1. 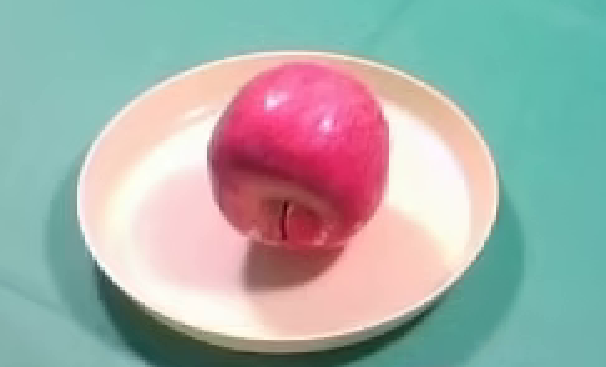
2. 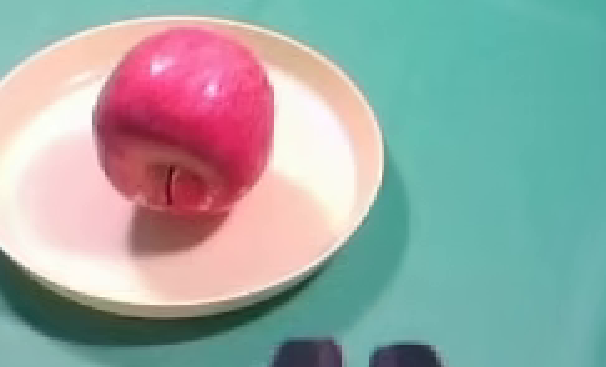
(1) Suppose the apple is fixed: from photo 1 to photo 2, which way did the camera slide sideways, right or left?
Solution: Right
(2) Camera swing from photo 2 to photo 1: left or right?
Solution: Left
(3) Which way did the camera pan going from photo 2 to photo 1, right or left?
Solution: Left
